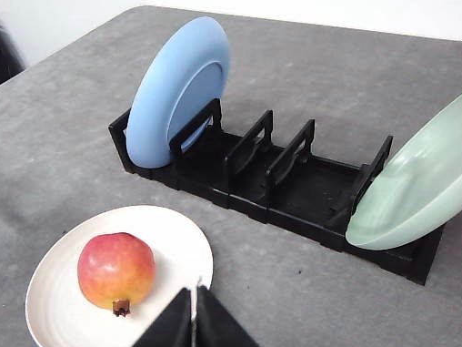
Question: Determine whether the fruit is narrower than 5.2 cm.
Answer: no

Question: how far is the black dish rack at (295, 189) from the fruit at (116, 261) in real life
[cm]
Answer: 23.5

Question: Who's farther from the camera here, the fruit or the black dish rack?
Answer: black dish rack

